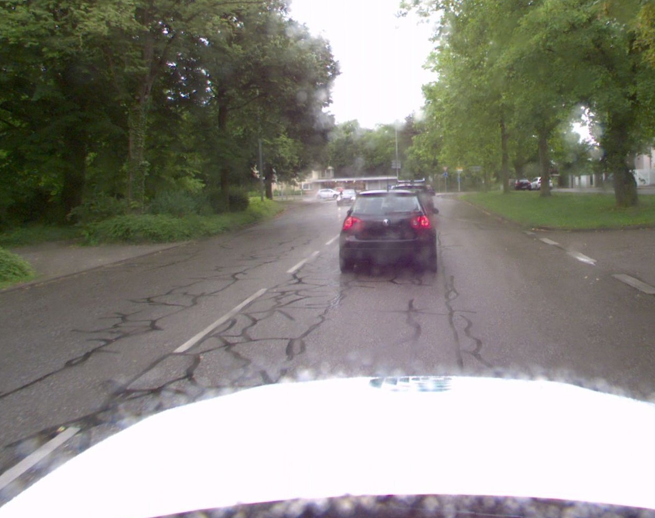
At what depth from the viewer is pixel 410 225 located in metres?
8.18

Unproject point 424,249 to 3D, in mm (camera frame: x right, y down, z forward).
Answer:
(1668, -156, 8536)

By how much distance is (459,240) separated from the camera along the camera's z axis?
13620 mm

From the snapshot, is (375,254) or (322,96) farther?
(322,96)

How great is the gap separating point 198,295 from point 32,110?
18689mm

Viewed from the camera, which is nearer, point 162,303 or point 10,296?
point 162,303

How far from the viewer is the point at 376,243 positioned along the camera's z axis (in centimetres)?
860

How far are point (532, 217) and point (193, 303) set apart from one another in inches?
589

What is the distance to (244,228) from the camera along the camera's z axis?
22.8m

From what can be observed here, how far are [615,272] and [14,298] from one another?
970 centimetres

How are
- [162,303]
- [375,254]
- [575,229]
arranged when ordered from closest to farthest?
[162,303] → [375,254] → [575,229]

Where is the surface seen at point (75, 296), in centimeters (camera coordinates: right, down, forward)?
(-376, 49, 873)

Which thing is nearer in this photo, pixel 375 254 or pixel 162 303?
pixel 162 303

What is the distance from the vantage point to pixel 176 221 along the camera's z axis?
60.2 ft

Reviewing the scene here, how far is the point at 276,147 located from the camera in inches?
1811

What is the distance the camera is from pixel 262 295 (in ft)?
25.2

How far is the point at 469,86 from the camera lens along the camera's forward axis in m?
28.5

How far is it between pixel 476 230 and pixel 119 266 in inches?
406

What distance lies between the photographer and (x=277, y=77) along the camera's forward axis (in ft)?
85.1

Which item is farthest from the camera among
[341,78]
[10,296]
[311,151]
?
[311,151]

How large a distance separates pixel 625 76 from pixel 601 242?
27.0 ft

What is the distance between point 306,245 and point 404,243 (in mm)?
5500

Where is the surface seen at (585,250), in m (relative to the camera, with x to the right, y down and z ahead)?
(5.67, -0.15, 10.62)
